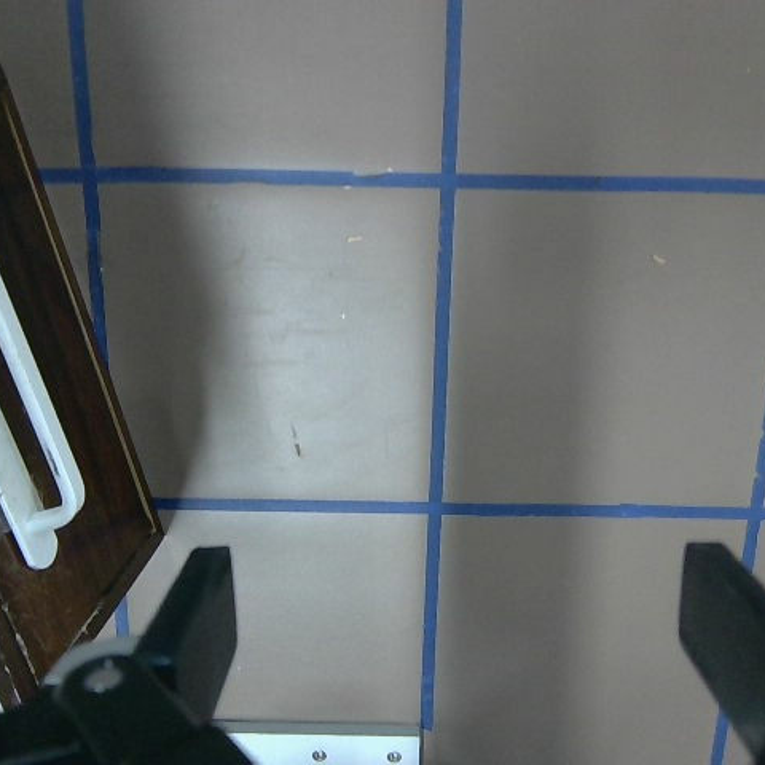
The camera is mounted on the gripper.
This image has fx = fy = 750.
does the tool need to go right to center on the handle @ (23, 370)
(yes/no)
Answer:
No.
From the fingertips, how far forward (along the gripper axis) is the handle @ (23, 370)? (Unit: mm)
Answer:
195
